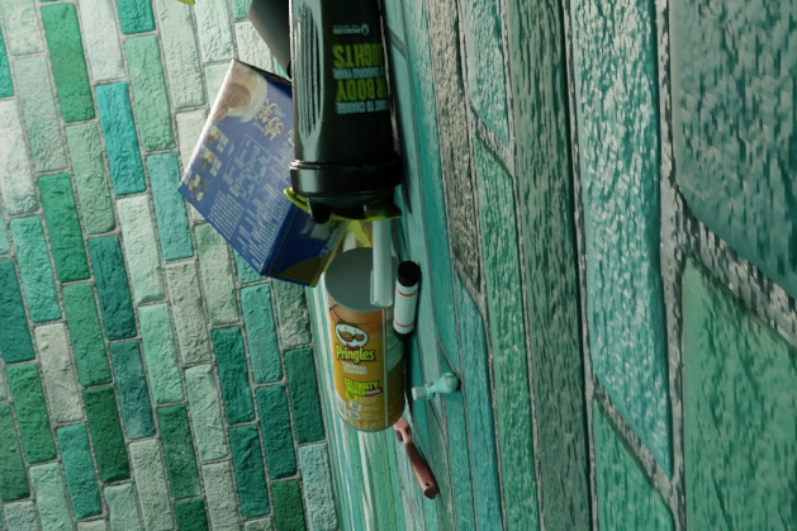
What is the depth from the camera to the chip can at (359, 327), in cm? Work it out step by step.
Edges: (357, 248), (374, 430)
Real span across the line of sight ≈ 18.2 cm
Apparent span = √((374 - 357)² + (430 - 248)²) = 183 px
Focal length ≈ 1160 px
Distance = focal length × real span / apparent span = 1160 × 18.2 / 183 = 115.4 cm
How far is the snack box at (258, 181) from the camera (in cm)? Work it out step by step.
Edges: (290, 82), (222, 237)
Real span across the line of sight ≈ 16.5 cm
Apparent span = √((290 - 222)² + (237 - 82)²) = 169 px
Distance = focal length × real span / apparent span = 1160 × 16.5 / 169 = 113.3 cm
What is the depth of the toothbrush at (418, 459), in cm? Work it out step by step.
Edges: (397, 420), (434, 497)
Real span across the line of sight ≈ 8.5 cm
Apparent span = √((434 - 397)² + (497 - 420)²) = 85 px
Distance = focal length × real span / apparent span = 1160 × 8.5 / 85 = 116.0 cm
